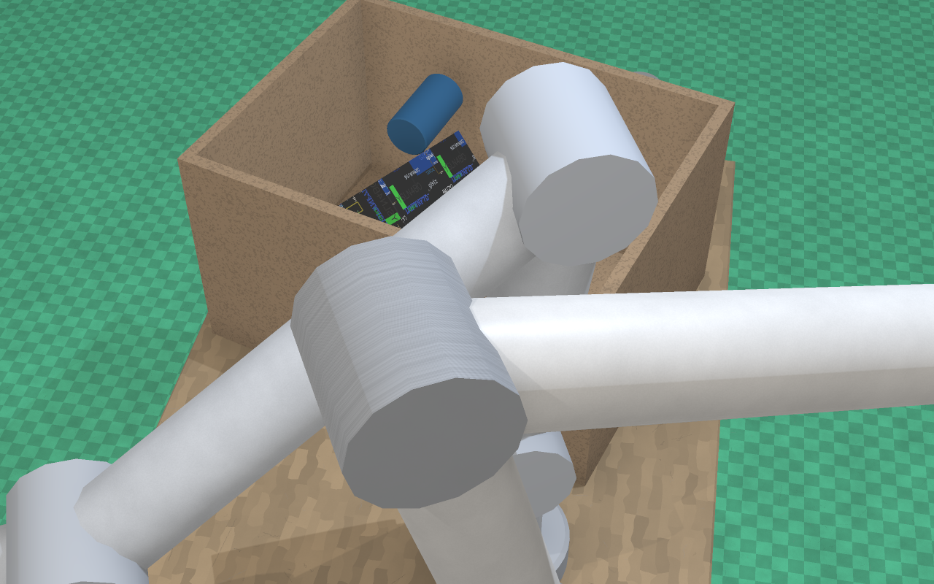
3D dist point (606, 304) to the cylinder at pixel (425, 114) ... 2.1 ft
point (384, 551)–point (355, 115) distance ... 1.6 ft
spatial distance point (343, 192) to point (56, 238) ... 4.0 ft
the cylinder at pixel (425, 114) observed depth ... 4.1 ft
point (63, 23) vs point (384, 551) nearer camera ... point (384, 551)
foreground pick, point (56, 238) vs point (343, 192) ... point (343, 192)
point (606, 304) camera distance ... 2.1 ft
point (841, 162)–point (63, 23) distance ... 5.7 ft
